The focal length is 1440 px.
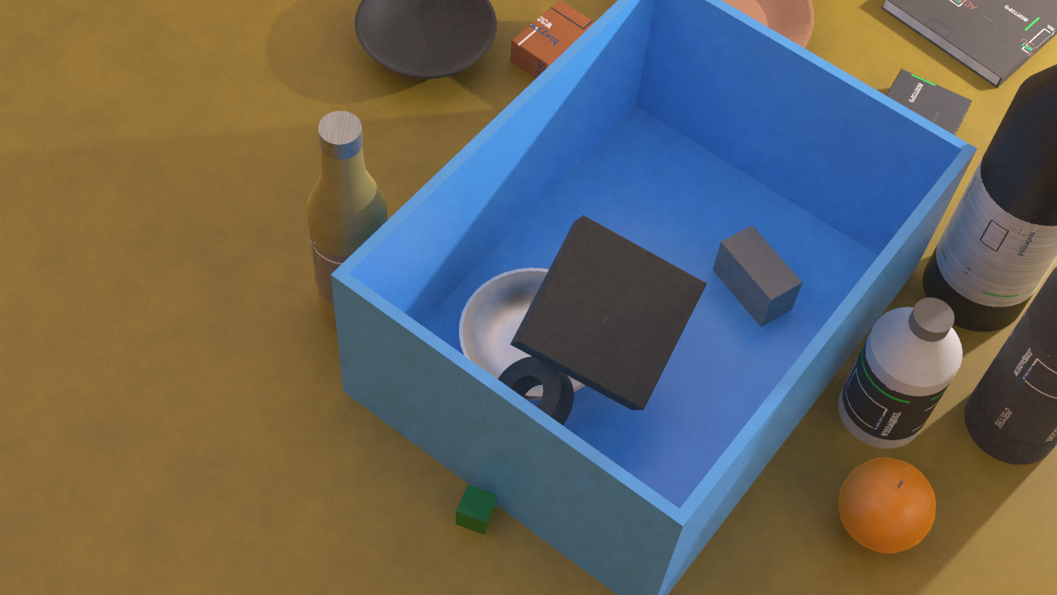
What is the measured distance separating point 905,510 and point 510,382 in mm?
307

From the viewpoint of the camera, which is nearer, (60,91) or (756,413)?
(756,413)

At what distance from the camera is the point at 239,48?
4.386 feet

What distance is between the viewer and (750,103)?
1.22 metres

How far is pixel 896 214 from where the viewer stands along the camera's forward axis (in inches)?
47.15

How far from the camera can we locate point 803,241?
1.25 m

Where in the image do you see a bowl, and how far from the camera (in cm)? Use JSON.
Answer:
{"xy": [426, 35], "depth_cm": 135.3}

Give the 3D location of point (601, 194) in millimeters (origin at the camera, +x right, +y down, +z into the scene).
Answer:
(64, -91, 1267)

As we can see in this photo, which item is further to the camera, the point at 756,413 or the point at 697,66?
the point at 697,66

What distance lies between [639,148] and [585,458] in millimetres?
430

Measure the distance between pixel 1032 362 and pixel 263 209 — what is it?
637mm

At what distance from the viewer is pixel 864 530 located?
106.5 centimetres

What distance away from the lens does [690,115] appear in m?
1.28

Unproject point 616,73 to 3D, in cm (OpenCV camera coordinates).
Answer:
(7.5, -19.1, 123.2)

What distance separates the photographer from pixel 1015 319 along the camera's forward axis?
1218 mm

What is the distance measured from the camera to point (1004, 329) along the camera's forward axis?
121.8 centimetres

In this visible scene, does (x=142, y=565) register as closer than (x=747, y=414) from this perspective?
Yes

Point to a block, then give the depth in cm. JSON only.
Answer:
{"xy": [756, 275], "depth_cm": 117.8}

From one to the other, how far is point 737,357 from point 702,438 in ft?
0.27
